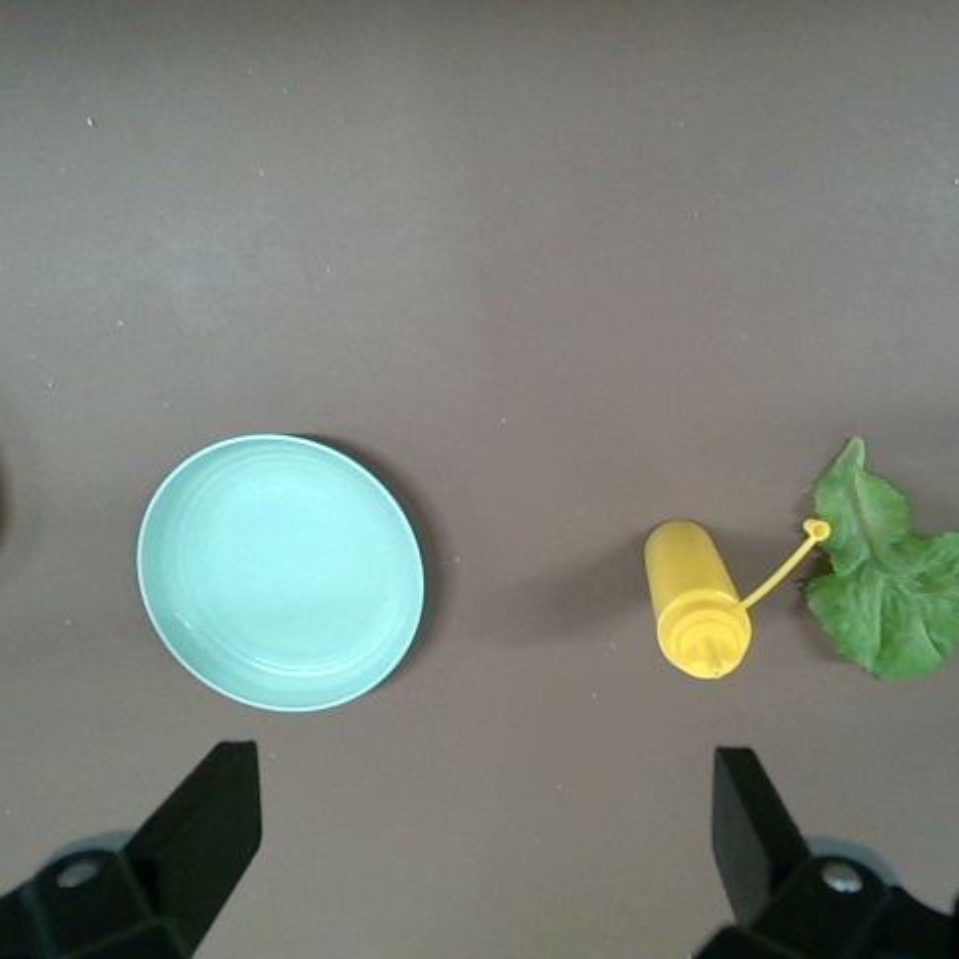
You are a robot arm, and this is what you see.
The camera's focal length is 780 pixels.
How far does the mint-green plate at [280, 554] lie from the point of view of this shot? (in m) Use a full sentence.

From where the picture was taken, the mint-green plate at [280, 554] is about 0.539 metres away.

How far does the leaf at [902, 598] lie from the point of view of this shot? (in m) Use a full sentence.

From where the picture was taken, the leaf at [902, 598] is about 0.517 metres away.

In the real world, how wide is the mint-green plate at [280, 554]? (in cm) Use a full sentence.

The width of the mint-green plate at [280, 554] is 19.7 centimetres.

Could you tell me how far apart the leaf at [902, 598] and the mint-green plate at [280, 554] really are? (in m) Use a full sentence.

A straight line from the leaf at [902, 598] to the mint-green plate at [280, 554] would be 0.426 metres long.

